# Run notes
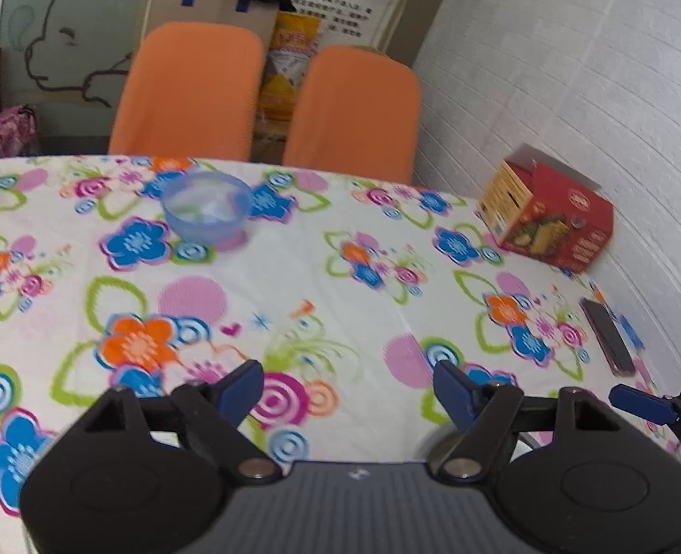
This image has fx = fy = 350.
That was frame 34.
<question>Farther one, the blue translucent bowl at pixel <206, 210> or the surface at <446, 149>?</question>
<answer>the surface at <446, 149></answer>
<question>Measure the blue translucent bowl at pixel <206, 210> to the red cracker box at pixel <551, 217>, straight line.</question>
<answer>0.505 meters</answer>
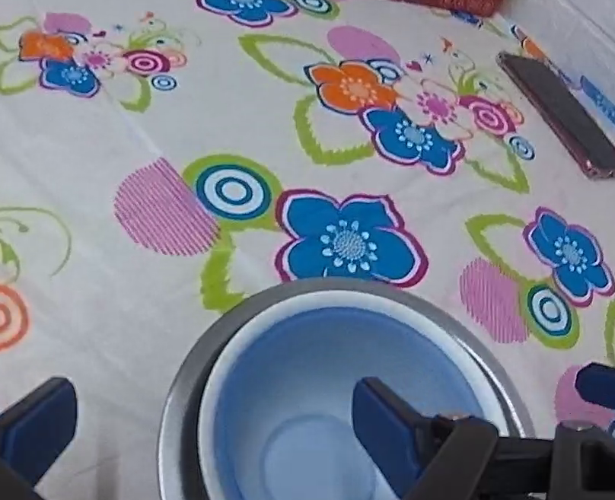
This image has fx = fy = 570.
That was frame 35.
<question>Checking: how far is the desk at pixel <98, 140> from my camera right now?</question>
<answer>0.279 meters</answer>
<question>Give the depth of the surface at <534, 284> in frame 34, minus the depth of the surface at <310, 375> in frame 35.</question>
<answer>0.276 meters</answer>
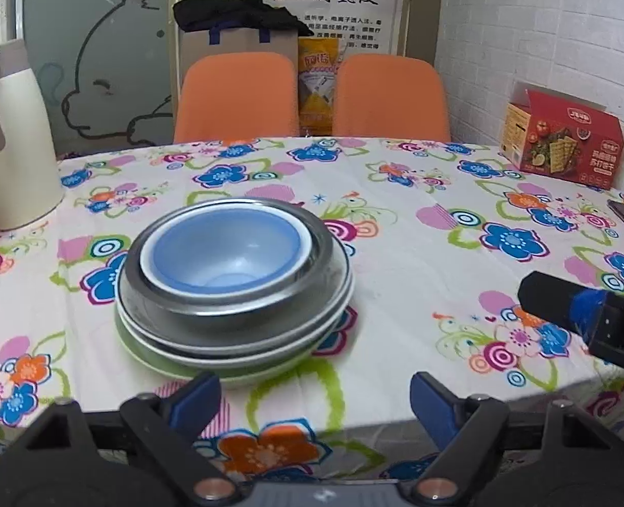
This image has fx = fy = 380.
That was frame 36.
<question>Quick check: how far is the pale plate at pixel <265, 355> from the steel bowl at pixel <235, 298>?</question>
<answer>0.036 meters</answer>
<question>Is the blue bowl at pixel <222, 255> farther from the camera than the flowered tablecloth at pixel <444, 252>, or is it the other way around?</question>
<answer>the flowered tablecloth</answer>
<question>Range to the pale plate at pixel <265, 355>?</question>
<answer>0.208 meters</answer>
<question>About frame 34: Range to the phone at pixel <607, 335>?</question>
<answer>0.441 meters</answer>
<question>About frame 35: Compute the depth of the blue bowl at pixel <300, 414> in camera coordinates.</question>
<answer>0.219 meters</answer>
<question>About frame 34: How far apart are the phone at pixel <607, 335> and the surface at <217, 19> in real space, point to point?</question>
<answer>1.261 meters</answer>
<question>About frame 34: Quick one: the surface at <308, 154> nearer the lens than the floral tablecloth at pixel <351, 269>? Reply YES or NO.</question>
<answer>NO</answer>
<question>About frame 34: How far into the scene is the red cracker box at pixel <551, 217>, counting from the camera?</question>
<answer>0.485 meters</answer>
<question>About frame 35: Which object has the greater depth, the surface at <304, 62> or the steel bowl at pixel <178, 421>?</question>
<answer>the surface at <304, 62></answer>
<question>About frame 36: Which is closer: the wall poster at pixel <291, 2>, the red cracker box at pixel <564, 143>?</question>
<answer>the red cracker box</answer>
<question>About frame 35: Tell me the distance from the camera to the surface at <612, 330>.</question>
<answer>0.335 meters</answer>
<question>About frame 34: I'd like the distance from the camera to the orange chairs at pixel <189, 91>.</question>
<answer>0.709 meters</answer>
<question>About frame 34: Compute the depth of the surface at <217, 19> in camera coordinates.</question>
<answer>0.812 meters</answer>
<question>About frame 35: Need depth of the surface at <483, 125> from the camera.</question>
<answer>0.424 meters</answer>
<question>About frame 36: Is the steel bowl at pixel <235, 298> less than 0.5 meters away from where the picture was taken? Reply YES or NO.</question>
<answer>YES</answer>
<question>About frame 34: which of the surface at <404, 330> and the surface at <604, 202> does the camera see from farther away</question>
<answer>the surface at <604, 202></answer>
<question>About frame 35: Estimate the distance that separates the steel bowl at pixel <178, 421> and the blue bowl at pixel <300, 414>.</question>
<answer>0.066 meters</answer>
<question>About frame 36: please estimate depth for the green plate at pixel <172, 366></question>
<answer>0.213 meters</answer>
